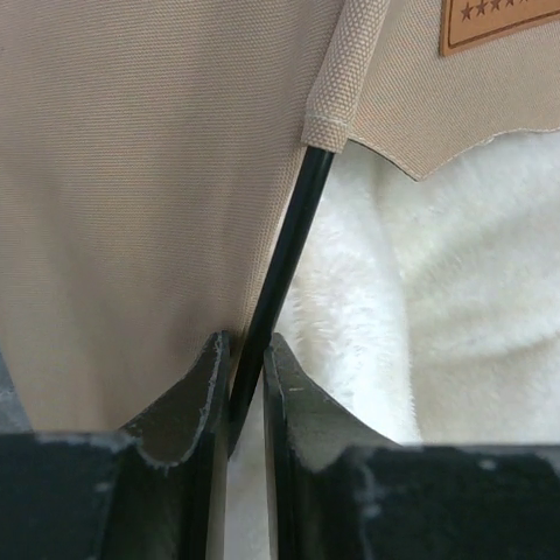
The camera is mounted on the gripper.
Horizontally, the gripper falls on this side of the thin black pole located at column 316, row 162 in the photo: left
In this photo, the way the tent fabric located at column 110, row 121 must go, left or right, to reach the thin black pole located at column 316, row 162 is right.
